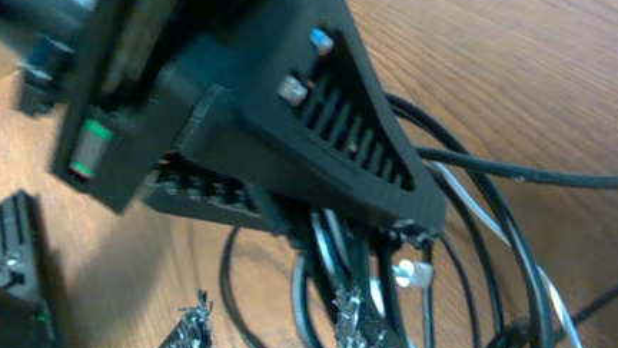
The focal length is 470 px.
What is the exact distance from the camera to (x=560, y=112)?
0.415 meters

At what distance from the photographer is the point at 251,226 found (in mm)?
130

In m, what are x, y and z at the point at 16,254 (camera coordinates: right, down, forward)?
(-0.292, 0.080, 0.431)

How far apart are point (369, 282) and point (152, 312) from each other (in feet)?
1.042

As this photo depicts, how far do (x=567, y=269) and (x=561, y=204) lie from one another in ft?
0.177

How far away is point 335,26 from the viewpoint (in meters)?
0.123

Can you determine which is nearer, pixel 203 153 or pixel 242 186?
pixel 203 153

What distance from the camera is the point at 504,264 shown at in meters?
0.343

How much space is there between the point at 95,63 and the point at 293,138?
4.4 centimetres

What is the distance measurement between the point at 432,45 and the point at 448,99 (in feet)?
0.288

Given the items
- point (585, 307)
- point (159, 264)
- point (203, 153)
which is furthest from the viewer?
point (159, 264)

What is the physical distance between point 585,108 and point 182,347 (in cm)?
42.5

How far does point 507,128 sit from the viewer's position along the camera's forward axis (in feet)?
1.373

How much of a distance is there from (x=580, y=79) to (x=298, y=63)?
16.01 inches

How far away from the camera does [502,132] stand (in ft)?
1.367

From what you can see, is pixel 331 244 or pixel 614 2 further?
pixel 614 2

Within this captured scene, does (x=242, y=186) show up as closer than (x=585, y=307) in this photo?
Yes

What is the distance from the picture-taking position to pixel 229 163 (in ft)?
0.328

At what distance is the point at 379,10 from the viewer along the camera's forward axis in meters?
0.580

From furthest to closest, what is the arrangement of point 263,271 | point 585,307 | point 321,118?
1. point 263,271
2. point 585,307
3. point 321,118

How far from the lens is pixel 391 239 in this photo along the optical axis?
129mm

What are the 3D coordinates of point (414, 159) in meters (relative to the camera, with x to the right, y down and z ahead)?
(0.030, -0.004, 0.137)

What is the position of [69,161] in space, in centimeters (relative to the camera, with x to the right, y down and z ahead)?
(-6.5, -0.4, 11.9)
